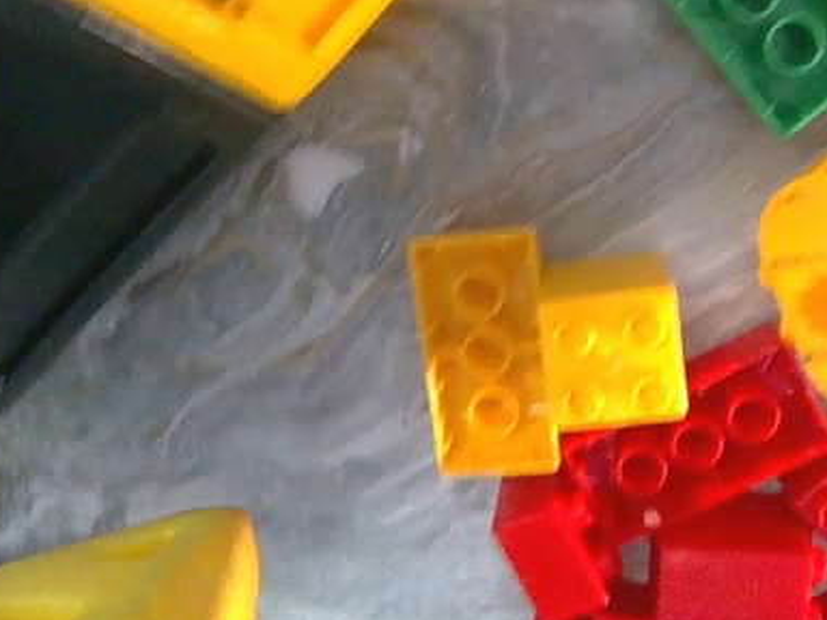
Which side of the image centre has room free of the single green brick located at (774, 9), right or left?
left
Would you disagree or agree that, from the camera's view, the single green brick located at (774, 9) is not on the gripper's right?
disagree
